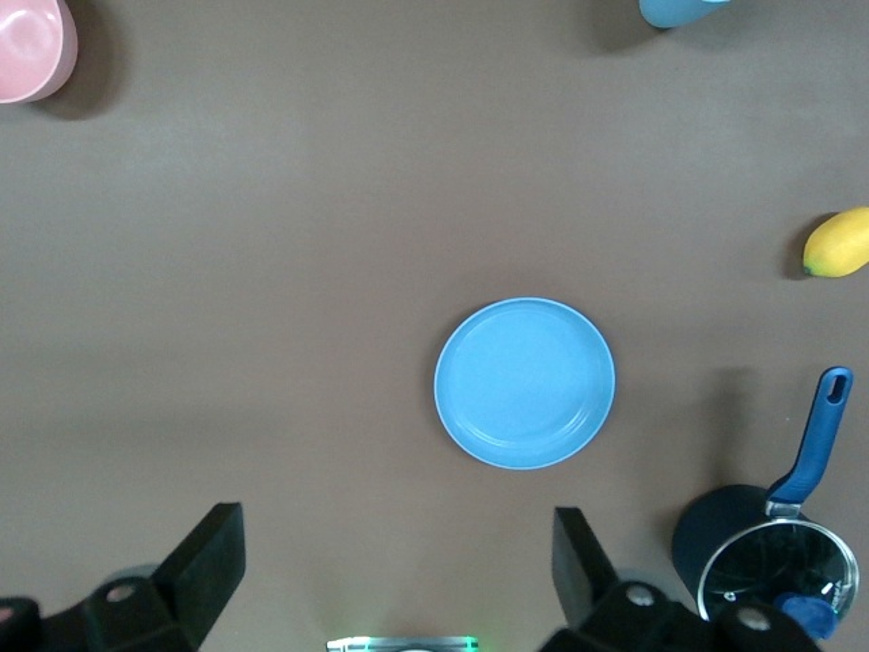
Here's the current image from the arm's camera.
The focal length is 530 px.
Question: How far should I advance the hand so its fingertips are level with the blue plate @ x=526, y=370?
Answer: 42.4 centimeters

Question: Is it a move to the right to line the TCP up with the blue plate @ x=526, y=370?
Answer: yes

